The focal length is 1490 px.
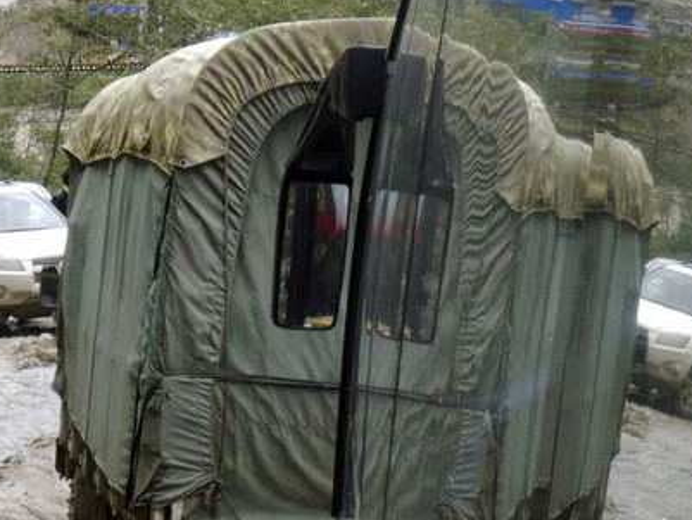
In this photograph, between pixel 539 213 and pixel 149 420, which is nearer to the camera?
pixel 539 213

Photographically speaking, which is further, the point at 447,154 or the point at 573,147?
the point at 447,154

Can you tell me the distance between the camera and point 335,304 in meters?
7.03

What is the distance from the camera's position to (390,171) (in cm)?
237

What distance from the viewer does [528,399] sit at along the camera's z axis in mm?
1444

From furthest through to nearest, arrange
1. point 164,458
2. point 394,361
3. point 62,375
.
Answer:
point 62,375, point 164,458, point 394,361

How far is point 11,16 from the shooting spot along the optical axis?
226 ft

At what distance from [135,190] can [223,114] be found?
75 centimetres

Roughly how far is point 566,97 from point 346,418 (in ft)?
5.03

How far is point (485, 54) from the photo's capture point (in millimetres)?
1725

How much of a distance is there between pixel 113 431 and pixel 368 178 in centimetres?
455

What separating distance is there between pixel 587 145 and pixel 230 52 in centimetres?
558

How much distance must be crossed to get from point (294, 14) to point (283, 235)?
33.6 metres

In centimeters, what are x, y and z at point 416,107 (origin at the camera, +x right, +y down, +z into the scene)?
(10, -22, 218)

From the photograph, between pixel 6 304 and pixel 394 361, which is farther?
pixel 6 304

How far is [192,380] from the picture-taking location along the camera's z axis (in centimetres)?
676

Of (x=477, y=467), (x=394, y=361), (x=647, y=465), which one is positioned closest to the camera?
(x=647, y=465)

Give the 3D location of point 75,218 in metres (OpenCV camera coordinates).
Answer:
(-1.63, -0.25, 8.98)

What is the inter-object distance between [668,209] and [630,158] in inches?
2.9

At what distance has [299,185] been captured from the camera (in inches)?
276

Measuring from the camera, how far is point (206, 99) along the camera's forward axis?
6.91 metres

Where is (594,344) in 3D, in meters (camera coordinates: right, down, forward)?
(0.23, 0.08, 1.36)

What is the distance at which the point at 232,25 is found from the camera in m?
37.6
